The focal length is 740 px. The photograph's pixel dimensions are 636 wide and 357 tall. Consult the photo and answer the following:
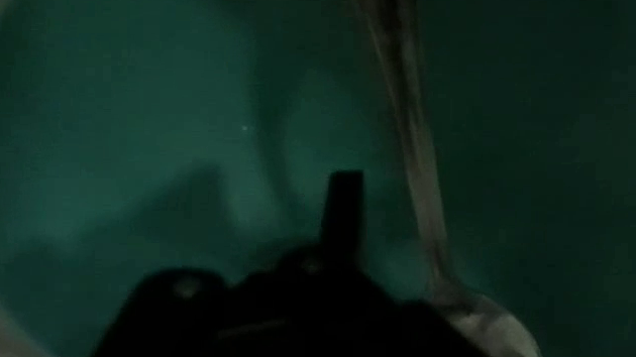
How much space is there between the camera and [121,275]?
0.184 m

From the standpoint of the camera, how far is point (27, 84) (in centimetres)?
13.8

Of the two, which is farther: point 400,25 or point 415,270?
point 415,270

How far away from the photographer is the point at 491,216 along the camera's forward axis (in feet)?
0.704

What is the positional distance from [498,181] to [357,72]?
0.054 meters

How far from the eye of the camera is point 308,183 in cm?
21.1

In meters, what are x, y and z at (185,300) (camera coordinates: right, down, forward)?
(-0.019, 0.018, 0.112)

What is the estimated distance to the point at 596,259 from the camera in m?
0.195

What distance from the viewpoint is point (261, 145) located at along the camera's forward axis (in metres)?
0.201

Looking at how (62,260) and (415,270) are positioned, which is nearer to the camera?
(62,260)

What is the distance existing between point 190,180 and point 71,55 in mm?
57

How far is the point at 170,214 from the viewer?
0.194 metres

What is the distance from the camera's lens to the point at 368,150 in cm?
20.6

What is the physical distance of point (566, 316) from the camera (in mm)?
200

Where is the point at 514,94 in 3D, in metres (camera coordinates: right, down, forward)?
(0.050, -0.022, 0.185)

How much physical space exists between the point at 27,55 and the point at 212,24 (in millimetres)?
47

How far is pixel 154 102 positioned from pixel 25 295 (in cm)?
4.9

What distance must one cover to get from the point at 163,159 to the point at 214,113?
17 mm

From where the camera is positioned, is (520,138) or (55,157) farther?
(520,138)

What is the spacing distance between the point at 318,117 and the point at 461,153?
0.042 metres

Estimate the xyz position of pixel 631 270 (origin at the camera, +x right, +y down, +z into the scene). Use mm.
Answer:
(81, 24, 187)
